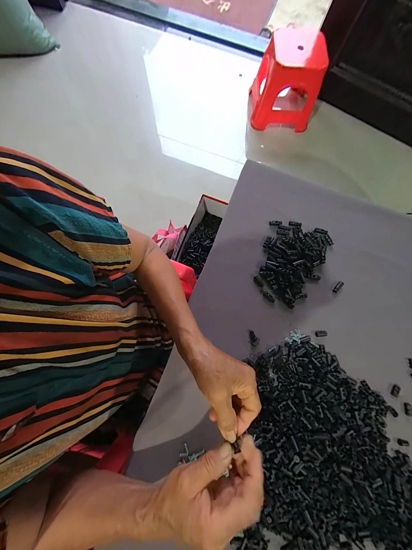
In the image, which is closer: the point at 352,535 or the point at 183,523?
the point at 183,523

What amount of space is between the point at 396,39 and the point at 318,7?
3.711 ft

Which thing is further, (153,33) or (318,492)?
(153,33)

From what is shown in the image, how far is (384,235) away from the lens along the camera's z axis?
0.398 metres

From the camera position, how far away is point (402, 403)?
1.117 feet

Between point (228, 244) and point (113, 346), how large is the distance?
26.4 cm

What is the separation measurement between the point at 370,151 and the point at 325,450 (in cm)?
173.2

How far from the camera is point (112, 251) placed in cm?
24.3

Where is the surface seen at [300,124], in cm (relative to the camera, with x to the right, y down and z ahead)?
(52.0, -82.2, 106.6)

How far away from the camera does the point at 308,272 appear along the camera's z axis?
37.6 cm

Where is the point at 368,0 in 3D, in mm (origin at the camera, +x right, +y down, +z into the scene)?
(637, -1075, 761)

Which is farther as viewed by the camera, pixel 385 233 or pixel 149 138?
pixel 149 138

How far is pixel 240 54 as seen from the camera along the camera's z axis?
4.101 ft

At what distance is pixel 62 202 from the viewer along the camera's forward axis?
17.8cm

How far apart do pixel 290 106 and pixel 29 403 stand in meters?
1.658

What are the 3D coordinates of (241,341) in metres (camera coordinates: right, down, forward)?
(0.064, 0.120, 0.354)

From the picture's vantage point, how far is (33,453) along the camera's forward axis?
0.194 m

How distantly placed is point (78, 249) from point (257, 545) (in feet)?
1.586

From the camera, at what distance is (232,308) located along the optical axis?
36.9 centimetres

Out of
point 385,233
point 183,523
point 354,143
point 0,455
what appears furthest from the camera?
point 354,143

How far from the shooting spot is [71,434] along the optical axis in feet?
0.767

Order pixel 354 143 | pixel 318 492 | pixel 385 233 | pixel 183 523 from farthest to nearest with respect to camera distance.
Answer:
pixel 354 143 → pixel 385 233 → pixel 318 492 → pixel 183 523

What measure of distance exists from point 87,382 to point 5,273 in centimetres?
16.4
